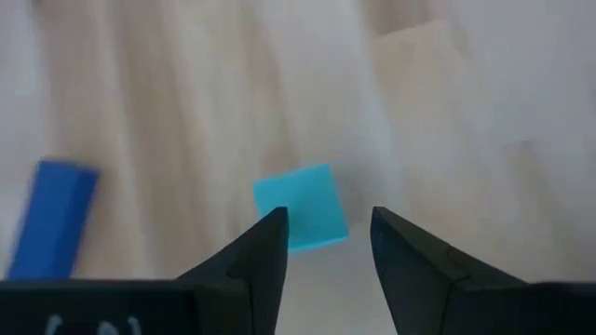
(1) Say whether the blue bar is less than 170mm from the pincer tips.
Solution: yes
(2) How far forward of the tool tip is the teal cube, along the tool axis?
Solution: About 10mm along the axis.
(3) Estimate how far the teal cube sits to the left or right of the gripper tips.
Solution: Estimate: 10mm left.
